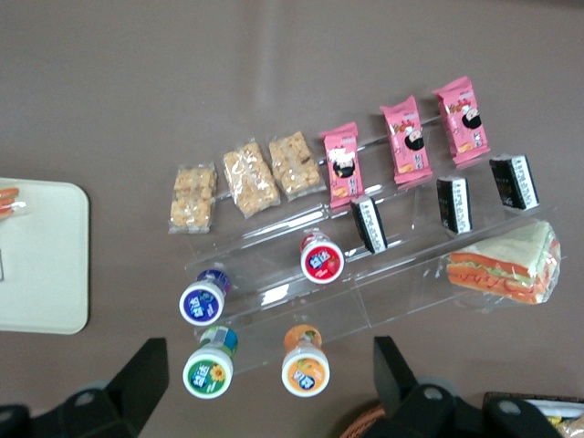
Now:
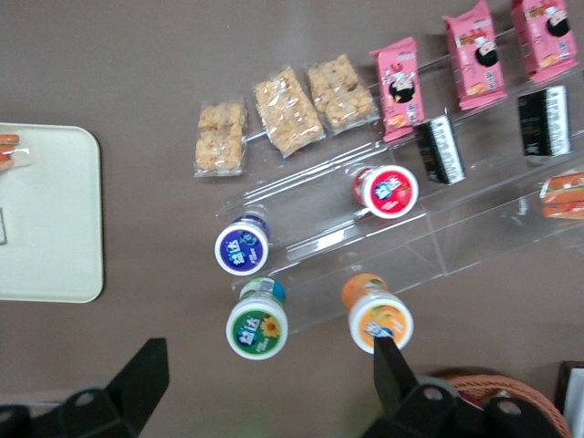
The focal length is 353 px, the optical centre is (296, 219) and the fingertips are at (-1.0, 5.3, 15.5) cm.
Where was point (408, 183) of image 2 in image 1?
[336, 256]
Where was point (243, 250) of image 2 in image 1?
[202, 305]
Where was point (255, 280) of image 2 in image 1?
[212, 328]
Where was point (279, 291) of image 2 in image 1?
[231, 338]
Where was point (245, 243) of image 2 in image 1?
[204, 300]
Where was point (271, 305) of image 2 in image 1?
[220, 356]
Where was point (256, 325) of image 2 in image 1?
[207, 371]
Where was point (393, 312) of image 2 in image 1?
[314, 364]
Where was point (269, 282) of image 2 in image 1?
[223, 331]
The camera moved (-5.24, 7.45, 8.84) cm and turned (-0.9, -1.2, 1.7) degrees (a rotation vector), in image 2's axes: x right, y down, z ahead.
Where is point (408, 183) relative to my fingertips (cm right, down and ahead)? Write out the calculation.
Match in image 1: (336, 256)
Lens distortion: small
Corrected for the turn = (336, 256) rotated by (0.9, 1.2, -1.7) degrees = (344, 249)
Shift in y = 249 - 183 = 66 px
Pixels from centre = 249 - 219 = 30 px
Depth = (focal length * move down - pixels from centre * move ahead) / shift = (353 * 7.45 - 30 * 8.84) / 66 = (2629.85 - 265.2) / 66 = 2364.65 / 66 = 35.8 cm
Right of the camera = (x - centre x) * depth / focal length = (408 - 296) * 35.8 / 353 = 11.4 cm
Down from the camera = (y - centre y) * depth / focal length = (183 - 219) * 35.8 / 353 = -3.7 cm
Offset = (right, down, depth) - fingertips = (11.4, -3.7, 35.8) - (-1.0, 5.3, 15.5) = (12.4, -9.0, 20.3) cm
Between the fingers? no
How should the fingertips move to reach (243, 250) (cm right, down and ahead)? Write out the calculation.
Match in image 1: (202, 305)
Lens distortion: small
Corrected for the turn = (202, 305) rotated by (0.9, 1.2, -1.7) degrees = (213, 301)
Shift in y = 301 - 250 = 51 px
Pixels from centre = 301 - 219 = 82 px
Depth = (focal length * move down - pixels from centre * move ahead) / shift = (353 * 7.45 - 82 * 8.84) / 51 = (2629.85 - 724.88) / 51 = 1904.97 / 51 = 37.4 cm
Right of the camera = (x - centre x) * depth / focal length = (243 - 296) * 37.4 / 353 = -5.6 cm
Down from the camera = (y - centre y) * depth / focal length = (250 - 219) * 37.4 / 353 = 3.3 cm
Offset = (right, down, depth) - fingertips = (-5.6, 3.3, 37.4) - (-1.0, 5.3, 15.5) = (-4.6, -2.0, 21.9) cm
Between the fingers? no
